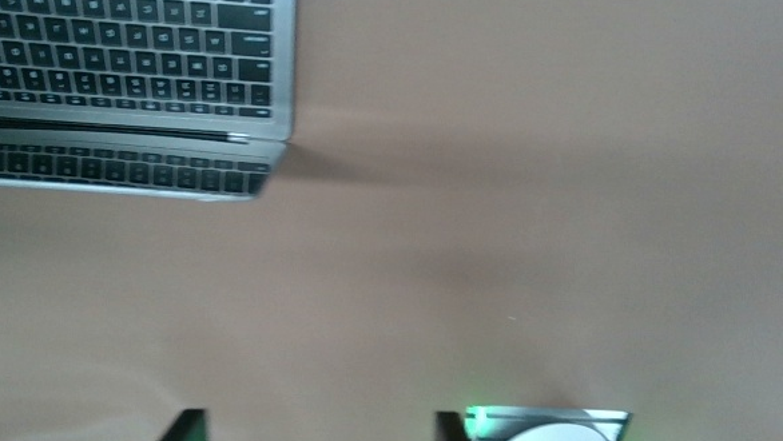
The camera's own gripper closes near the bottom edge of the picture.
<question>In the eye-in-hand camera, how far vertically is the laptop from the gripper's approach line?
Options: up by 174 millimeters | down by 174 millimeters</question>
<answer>up by 174 millimeters</answer>
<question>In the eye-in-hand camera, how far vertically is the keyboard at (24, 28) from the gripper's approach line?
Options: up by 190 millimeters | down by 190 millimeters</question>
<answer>up by 190 millimeters</answer>
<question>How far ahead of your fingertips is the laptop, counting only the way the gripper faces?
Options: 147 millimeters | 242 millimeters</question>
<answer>242 millimeters</answer>
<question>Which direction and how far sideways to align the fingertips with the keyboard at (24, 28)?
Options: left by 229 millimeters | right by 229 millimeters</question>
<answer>left by 229 millimeters</answer>
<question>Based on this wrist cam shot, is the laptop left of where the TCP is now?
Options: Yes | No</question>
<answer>Yes</answer>
